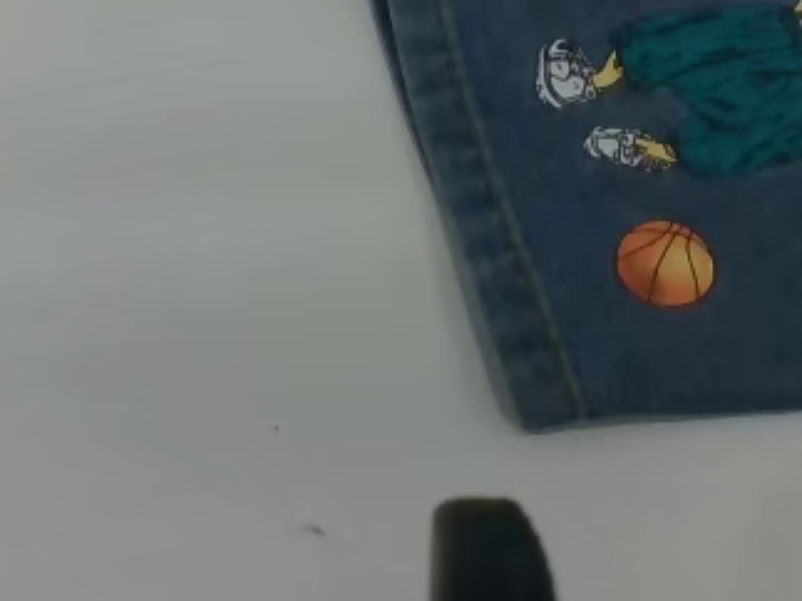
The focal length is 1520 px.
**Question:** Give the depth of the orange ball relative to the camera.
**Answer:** 0.420 m

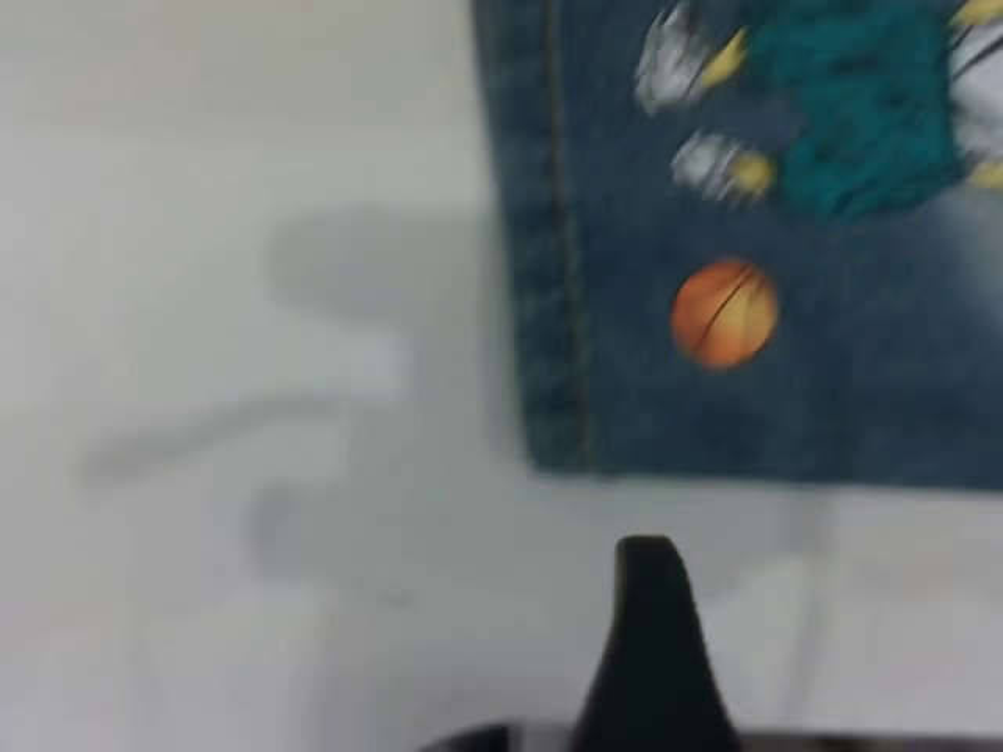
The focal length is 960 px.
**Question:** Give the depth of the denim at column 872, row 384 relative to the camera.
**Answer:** 0.263 m

